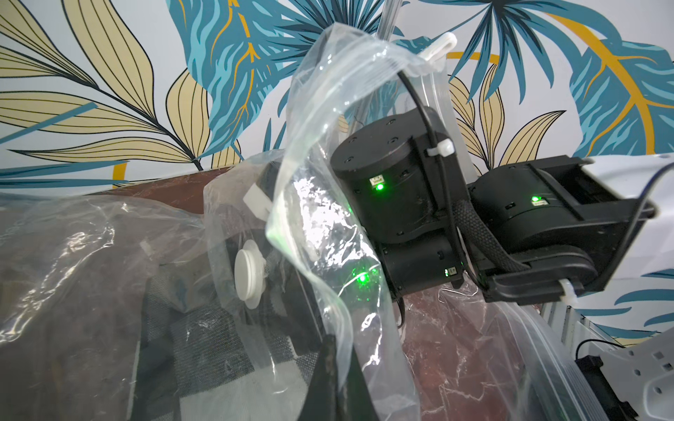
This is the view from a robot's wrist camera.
> Let me know the depth of the surface at x=590, y=322. Answer in cm. Number only.
56.0
> the depth at the surface at x=226, y=156? Answer in cm. Number only.
61.7
> How far into the scene is the surface at x=184, y=144, counting from the camera? Answer in cm. Number only.
53.0
> Identify the one closer to the camera: the surface at x=614, y=332 or the surface at x=486, y=234.
surface at x=486, y=234
> Depth of the surface at x=92, y=109 from the viewer? Answer in cm. Number only.
39.8
> Range to the surface at x=158, y=18? Answer in cm. Number only.
38.9
> Between the surface at x=226, y=156 and the surface at x=184, y=144, how far is it? Answer in cm. Number only.
10.2
